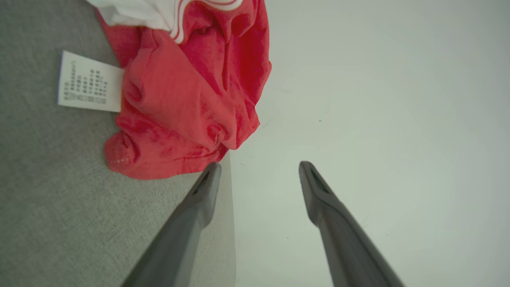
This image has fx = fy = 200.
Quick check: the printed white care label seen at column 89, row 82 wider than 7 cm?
nope
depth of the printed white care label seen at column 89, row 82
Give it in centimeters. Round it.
10 cm
